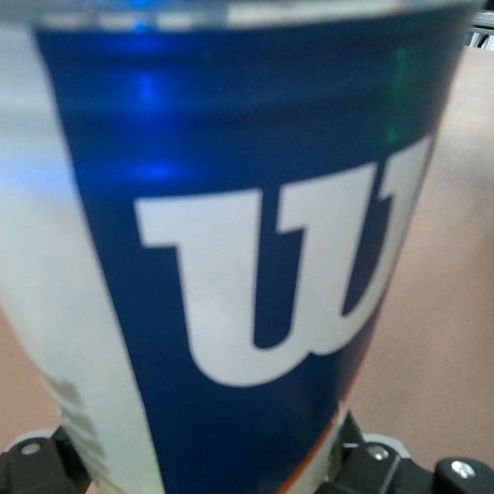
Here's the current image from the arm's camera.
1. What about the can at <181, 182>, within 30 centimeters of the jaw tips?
Yep
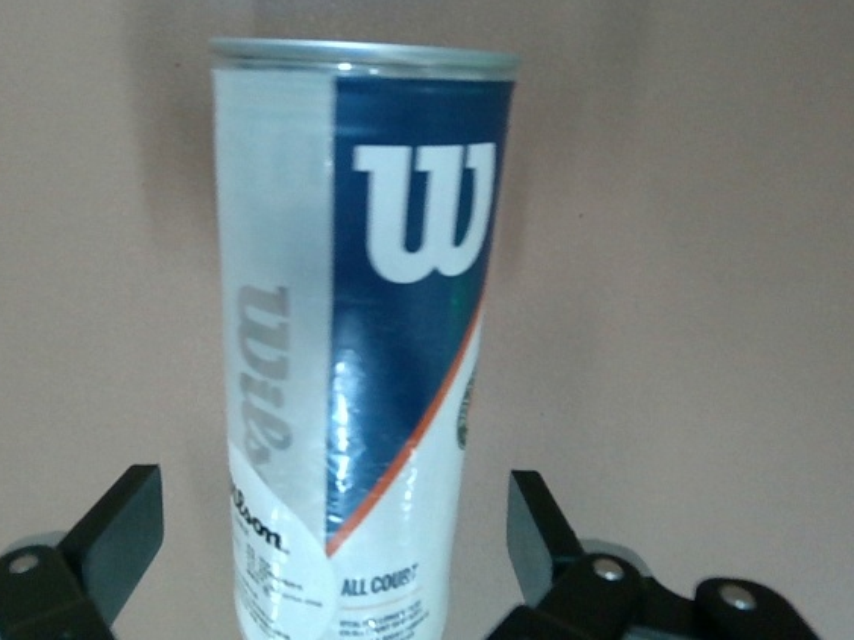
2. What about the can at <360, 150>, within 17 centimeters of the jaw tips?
Yep
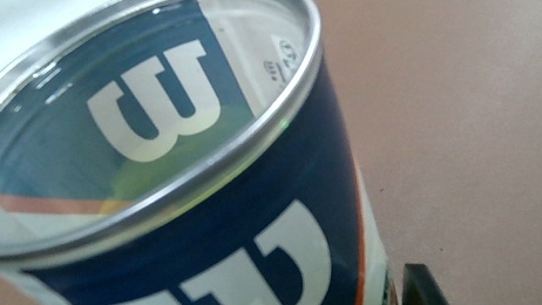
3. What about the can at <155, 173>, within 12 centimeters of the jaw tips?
Yep
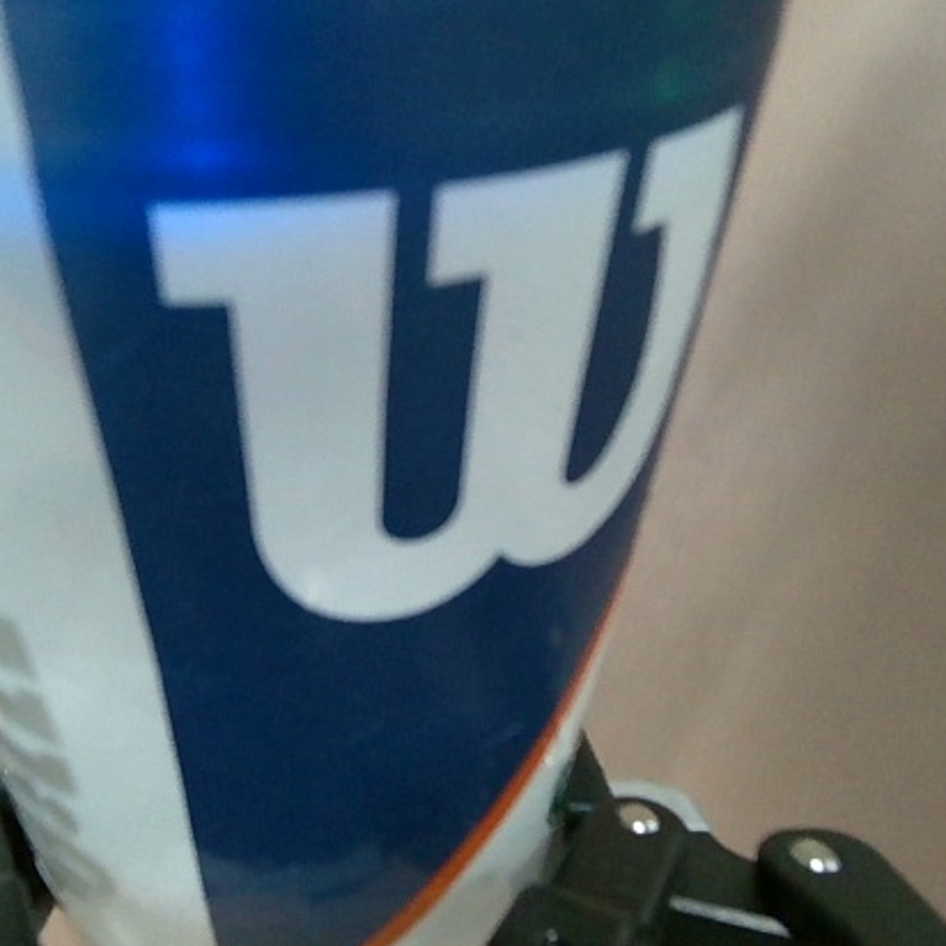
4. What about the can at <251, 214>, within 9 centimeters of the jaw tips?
Nope
